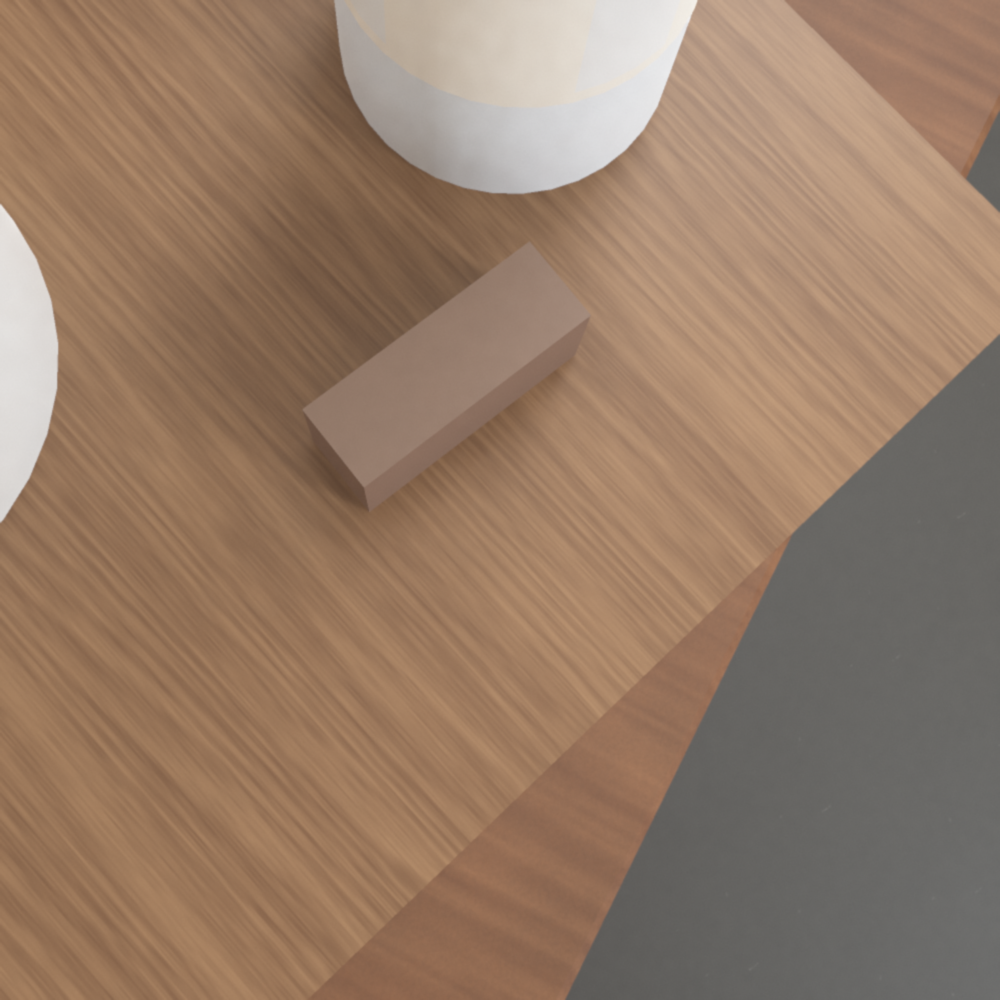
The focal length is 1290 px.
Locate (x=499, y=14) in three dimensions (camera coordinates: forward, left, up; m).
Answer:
(0.219, 0.000, 0.082)

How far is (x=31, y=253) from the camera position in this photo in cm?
27.6

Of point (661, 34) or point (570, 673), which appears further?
point (570, 673)

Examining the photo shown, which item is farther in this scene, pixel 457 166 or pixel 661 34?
pixel 457 166

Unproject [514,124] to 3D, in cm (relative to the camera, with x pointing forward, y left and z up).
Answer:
(25.7, -0.3, 7.5)

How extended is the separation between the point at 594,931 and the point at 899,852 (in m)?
1.018

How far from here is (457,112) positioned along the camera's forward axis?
256 mm

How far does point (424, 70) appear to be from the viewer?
245mm

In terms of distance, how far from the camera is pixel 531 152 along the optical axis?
0.269m

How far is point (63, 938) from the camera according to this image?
25.4 centimetres

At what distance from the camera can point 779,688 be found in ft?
3.968

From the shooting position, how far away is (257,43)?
29.2 cm

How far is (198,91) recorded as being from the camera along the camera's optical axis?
28.9cm

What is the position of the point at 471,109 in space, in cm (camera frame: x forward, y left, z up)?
(25.3, 0.6, 7.6)

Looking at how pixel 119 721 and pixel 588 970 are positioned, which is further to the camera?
pixel 588 970

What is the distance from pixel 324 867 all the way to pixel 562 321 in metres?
0.119

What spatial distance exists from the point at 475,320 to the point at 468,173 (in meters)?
0.044

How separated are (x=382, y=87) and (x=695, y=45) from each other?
0.261ft

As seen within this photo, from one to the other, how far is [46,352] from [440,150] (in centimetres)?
9.3

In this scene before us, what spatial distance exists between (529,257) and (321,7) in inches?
3.43

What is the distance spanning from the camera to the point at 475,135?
263 millimetres

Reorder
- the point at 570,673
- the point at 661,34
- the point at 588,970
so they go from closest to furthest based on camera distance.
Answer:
1. the point at 661,34
2. the point at 570,673
3. the point at 588,970

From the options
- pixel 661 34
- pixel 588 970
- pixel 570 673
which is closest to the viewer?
pixel 661 34
